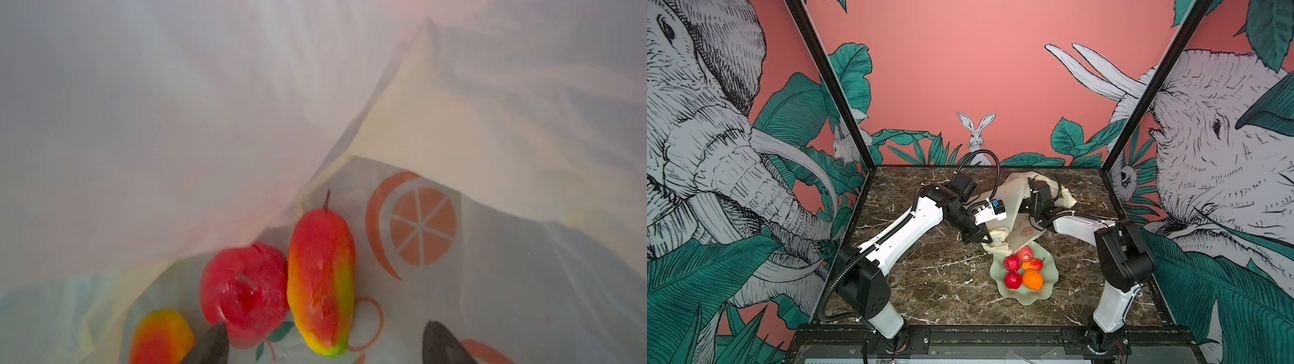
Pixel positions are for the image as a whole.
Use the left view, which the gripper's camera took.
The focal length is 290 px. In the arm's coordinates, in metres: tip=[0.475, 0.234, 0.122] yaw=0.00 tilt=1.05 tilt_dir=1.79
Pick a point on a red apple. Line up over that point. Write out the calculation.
Red apple: at (243, 294)
Spot straight below the gripper: (382, 346)
Offset right in the image ≈ -0.086 m
Offset up in the image ≈ 0.027 m
Image right, in the arm's axes = (cos(yaw), sin(yaw)) = (cos(0.00), sin(0.00)) = (1.000, 0.000)
Image up, in the arm's axes = (-sin(yaw), cos(yaw)) = (0.000, 1.000)
Move = offset right × image right + offset up × image up = -0.086 × (1.000, 0.000) + 0.027 × (0.000, 1.000) = (-0.086, 0.027) m
Goal = tip + move = (0.475, 0.234) + (-0.086, 0.027) = (0.389, 0.261) m
Distance to move = √((-0.086)² + 0.027²) = 0.090 m
Lined up before the move (within 0.02 m)? 0.090 ≥ 0.02, so no
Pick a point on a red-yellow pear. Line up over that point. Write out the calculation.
Red-yellow pear: at (321, 281)
Spot straight below the gripper: (382, 346)
Offset right in the image ≈ -0.029 m
Offset up in the image ≈ 0.032 m
Image right, in the arm's axes = (cos(yaw), sin(yaw)) = (cos(0.00), sin(0.00)) = (1.000, 0.000)
Image up, in the arm's axes = (-sin(yaw), cos(yaw)) = (0.000, 1.000)
Move = offset right × image right + offset up × image up = -0.029 × (1.000, 0.000) + 0.032 × (0.000, 1.000) = (-0.029, 0.032) m
Goal = tip + move = (0.475, 0.234) + (-0.029, 0.032) = (0.446, 0.266) m
Distance to move = √((-0.029)² + 0.032²) = 0.043 m
Lined up before the move (within 0.02 m)? 0.043 ≥ 0.02, so no
